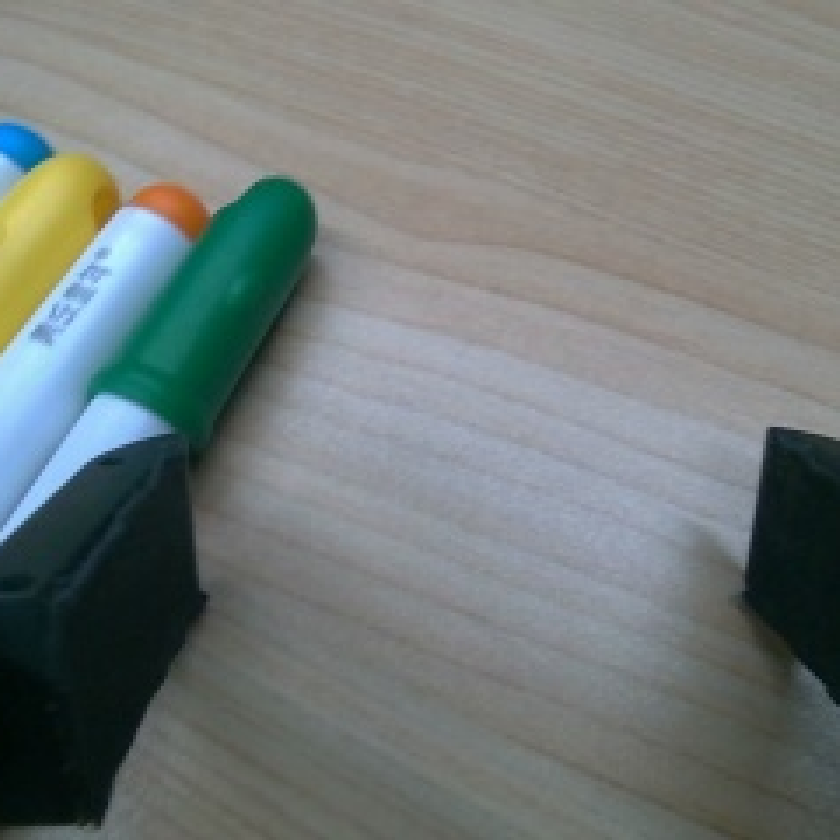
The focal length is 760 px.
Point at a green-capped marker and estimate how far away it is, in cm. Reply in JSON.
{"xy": [211, 306], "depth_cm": 10.8}
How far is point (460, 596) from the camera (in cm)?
10.4
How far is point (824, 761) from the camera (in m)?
0.09
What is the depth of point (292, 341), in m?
0.12
